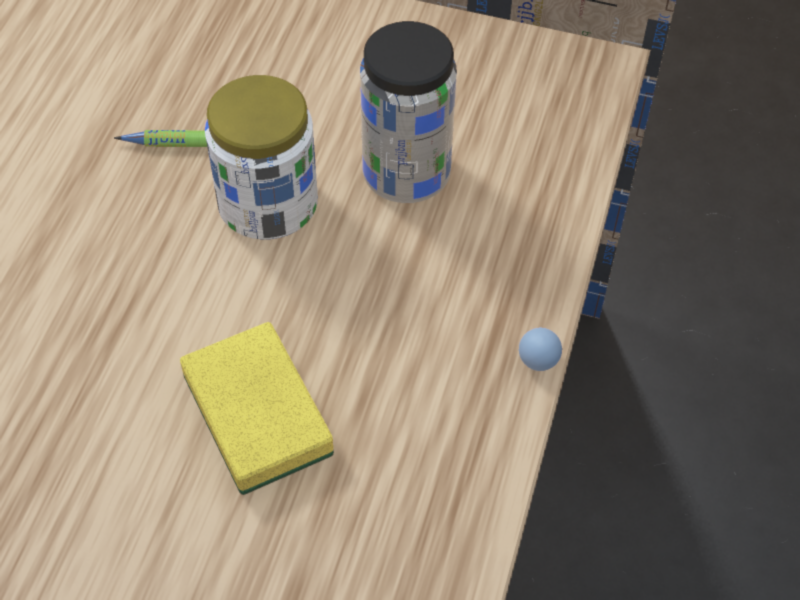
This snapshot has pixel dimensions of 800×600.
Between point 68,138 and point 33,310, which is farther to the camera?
point 68,138

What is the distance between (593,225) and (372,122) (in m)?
0.205

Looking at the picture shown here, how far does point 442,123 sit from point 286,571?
0.362 metres

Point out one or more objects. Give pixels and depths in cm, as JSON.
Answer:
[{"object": "ball", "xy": [540, 349], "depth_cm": 96.6}, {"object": "jar", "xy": [407, 111], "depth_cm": 98.4}]

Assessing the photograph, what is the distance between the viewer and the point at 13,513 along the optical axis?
92.0 centimetres

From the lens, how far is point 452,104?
1.011 meters

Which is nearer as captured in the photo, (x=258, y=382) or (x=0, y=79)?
(x=258, y=382)

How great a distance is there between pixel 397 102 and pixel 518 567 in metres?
0.822

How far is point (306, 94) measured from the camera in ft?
3.779

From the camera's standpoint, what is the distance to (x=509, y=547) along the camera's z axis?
0.908 meters

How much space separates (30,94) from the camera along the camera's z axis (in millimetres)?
1149

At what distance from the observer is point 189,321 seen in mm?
1014

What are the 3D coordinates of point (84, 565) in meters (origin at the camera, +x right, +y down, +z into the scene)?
(-0.218, 0.183, 0.898)

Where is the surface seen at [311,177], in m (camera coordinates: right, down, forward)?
(-0.070, -0.097, 1.031)

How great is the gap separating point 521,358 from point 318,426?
164mm

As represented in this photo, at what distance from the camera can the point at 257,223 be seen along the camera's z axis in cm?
103.5

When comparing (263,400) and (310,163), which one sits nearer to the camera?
(263,400)

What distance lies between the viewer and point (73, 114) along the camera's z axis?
1.136 metres
